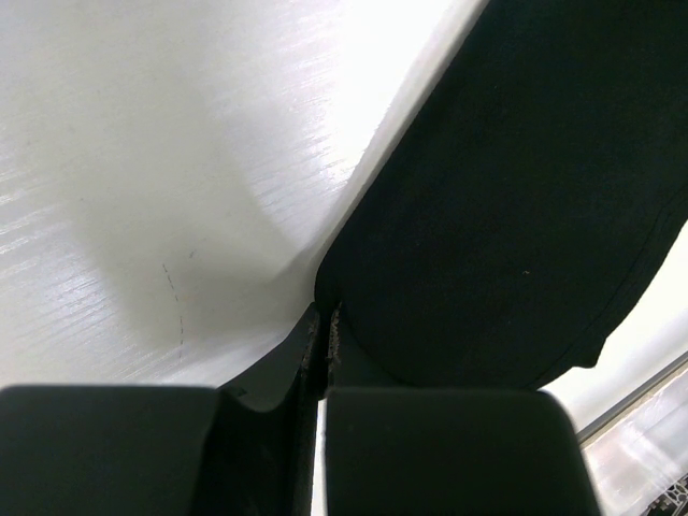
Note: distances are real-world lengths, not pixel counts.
How far is pixel (156, 194) away from pixel (567, 53)?
Around 13.3 cm.
Which is further off, pixel (156, 194) or pixel (567, 53)?
Pixel (567, 53).
Going by depth from the camera, is pixel (142, 165) the nearer one relative to pixel (328, 280)?
Yes.
Pixel (357, 305) vs pixel (81, 42): is the first one nearer the camera?
No.
Can you estimate how far pixel (328, 280) is from pixel (443, 245)?
Around 4.5 cm.
